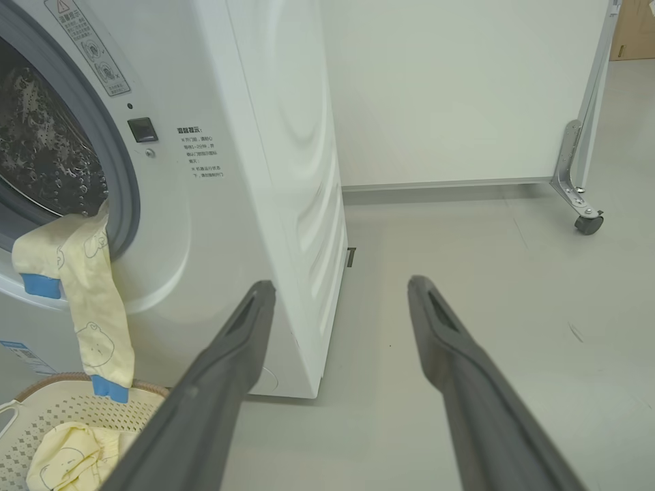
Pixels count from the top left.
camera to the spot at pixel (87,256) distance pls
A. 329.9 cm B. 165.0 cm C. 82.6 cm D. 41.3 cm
D
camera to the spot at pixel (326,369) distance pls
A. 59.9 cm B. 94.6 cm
A
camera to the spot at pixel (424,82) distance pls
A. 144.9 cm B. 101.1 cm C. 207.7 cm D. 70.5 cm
D
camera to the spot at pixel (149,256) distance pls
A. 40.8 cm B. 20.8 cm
A
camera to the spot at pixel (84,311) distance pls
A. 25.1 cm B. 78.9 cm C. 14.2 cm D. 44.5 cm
D
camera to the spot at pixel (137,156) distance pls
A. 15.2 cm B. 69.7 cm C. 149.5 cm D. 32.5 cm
D
